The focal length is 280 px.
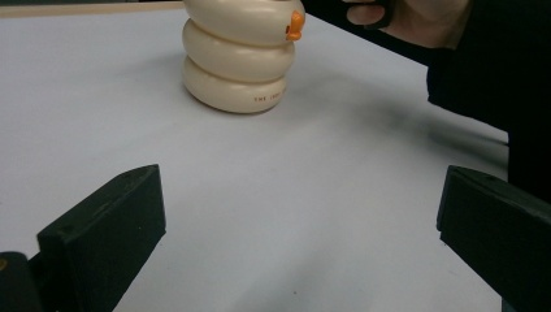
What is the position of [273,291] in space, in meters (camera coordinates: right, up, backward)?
(-0.001, -0.074, -0.154)

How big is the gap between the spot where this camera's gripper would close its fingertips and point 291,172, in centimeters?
11.3

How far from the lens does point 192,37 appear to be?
0.746 feet

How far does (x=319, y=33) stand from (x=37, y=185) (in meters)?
0.481

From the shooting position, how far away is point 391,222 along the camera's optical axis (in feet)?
0.698

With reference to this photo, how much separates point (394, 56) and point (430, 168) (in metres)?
0.318

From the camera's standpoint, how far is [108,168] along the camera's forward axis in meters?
0.187

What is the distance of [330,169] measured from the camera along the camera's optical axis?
0.791ft

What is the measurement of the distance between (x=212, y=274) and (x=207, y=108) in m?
0.158

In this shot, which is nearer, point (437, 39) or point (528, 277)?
point (528, 277)

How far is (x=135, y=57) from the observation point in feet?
0.986

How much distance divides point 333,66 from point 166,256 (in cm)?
35.0

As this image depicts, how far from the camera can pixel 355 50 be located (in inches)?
19.40

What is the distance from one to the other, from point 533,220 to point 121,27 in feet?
1.353

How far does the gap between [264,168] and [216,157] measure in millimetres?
38

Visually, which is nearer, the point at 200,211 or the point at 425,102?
the point at 200,211

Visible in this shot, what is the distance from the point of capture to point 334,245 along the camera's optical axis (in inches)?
7.32

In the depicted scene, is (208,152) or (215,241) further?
(208,152)

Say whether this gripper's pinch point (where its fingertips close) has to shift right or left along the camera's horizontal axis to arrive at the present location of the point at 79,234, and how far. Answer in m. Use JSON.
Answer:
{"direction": "left", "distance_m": 0.047}

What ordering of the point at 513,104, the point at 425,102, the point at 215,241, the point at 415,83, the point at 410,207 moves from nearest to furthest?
1. the point at 215,241
2. the point at 410,207
3. the point at 513,104
4. the point at 425,102
5. the point at 415,83

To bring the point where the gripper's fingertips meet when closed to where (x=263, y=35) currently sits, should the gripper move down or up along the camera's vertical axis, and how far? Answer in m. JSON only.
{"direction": "up", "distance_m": 0.100}

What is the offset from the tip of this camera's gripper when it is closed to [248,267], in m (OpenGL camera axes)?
(-0.025, -0.056, -0.047)

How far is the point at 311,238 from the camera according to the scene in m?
0.185

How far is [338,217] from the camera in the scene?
204 millimetres

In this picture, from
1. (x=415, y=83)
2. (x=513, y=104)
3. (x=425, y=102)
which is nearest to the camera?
(x=513, y=104)

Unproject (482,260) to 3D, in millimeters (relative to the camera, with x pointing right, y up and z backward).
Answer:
(54, -27, -73)

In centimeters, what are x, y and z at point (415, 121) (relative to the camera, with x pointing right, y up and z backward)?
(17.2, 4.3, -34.6)
